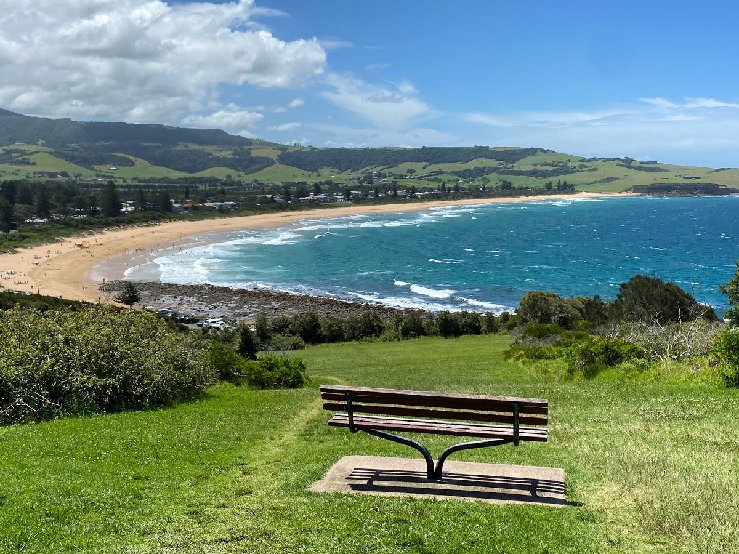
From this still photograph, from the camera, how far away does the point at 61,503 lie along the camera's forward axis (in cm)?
633

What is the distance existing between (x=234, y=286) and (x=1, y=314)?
49.8 meters

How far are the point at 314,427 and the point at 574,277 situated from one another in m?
60.2

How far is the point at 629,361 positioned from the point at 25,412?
16.1 metres

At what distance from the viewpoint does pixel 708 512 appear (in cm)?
569

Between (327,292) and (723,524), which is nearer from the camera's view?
(723,524)

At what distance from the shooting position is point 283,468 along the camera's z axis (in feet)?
27.0

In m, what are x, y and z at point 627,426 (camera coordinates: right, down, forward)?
(4.43, 2.58, 10.23)

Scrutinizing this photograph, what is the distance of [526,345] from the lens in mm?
28715

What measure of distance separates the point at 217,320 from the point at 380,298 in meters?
16.1

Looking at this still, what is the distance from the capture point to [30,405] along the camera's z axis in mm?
12781

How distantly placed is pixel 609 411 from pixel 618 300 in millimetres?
29880

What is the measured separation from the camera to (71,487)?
694 centimetres

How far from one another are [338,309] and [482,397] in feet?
155

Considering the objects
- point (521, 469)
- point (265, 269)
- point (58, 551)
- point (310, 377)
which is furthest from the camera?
point (265, 269)

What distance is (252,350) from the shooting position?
32.5 m

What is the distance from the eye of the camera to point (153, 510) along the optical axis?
6.33 metres

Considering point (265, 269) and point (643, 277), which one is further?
point (265, 269)

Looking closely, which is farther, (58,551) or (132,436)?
(132,436)

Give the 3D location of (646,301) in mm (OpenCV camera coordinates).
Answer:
(17149, 1513, 36764)

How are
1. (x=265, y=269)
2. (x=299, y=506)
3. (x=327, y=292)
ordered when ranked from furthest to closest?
1. (x=265, y=269)
2. (x=327, y=292)
3. (x=299, y=506)

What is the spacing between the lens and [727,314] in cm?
2116

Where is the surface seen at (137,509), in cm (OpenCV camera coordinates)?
(-239, 241, 636)
